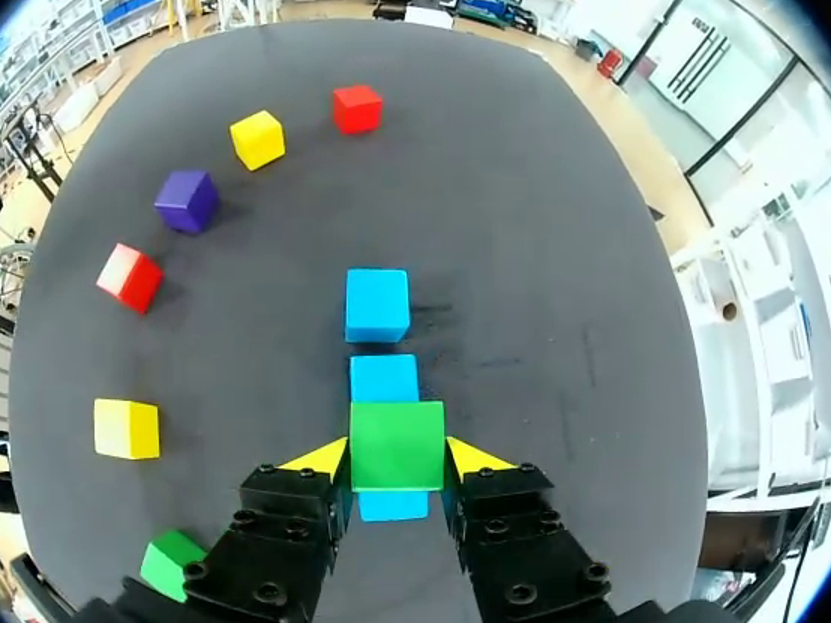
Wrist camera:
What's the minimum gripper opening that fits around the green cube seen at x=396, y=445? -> 3.0 cm
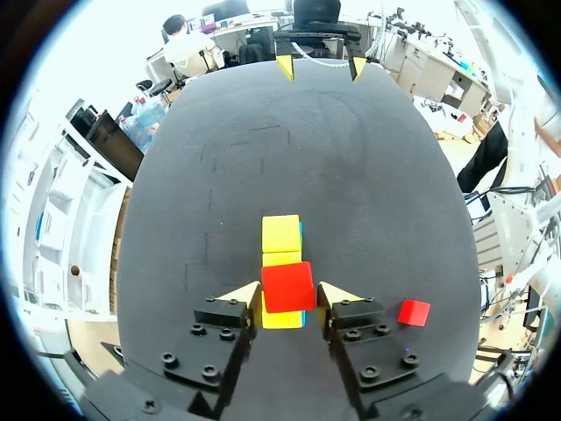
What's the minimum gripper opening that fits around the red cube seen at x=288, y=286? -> 3.0 cm
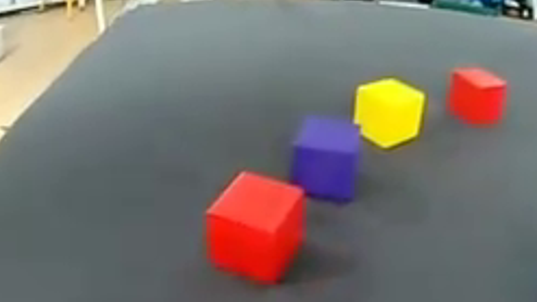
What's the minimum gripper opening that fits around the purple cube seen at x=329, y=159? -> 3.1 cm
